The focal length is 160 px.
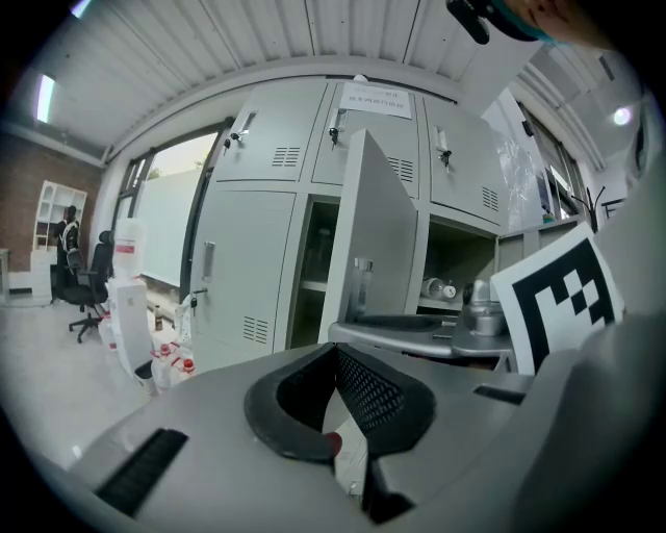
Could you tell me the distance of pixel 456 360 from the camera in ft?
0.197

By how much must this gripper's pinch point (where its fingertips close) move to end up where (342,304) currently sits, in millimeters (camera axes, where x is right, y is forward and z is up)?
(0, 32, 17)

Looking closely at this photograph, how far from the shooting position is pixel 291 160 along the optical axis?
1.158 ft

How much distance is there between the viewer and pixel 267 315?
351 millimetres

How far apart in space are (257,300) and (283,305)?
68 mm

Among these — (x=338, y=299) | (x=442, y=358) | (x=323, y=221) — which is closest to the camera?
(x=442, y=358)

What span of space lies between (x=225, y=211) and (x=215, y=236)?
0.235 feet

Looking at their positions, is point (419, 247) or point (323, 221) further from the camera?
point (323, 221)

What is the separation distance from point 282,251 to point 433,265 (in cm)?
68.5

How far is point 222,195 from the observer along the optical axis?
363mm

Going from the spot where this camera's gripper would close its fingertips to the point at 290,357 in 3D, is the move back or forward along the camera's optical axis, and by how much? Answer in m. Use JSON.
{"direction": "back", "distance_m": 0.027}

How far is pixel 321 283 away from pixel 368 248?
0.803 ft

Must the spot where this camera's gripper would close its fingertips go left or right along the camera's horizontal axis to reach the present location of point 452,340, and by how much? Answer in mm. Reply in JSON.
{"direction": "right", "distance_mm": 51}

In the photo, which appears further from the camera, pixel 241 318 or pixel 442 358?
pixel 241 318

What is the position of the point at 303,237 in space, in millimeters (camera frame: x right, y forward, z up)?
(-72, 361, 64)

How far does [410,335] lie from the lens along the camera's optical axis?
3.44 inches

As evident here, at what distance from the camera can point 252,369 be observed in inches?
2.68

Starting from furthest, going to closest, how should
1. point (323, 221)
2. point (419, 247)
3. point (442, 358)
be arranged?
point (323, 221) > point (419, 247) > point (442, 358)

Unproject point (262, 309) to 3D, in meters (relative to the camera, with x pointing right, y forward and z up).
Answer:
(-0.171, 0.352, -0.108)

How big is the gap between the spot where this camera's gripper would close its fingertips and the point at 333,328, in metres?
0.020

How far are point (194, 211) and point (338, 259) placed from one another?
64.50 inches

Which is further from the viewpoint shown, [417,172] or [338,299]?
[417,172]

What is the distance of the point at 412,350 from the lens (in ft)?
0.246

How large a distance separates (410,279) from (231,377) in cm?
35.5

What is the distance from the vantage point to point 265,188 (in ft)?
1.166

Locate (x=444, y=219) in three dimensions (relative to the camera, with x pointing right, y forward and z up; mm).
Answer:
(275, 335, 114)

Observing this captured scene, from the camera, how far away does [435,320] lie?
11.7cm
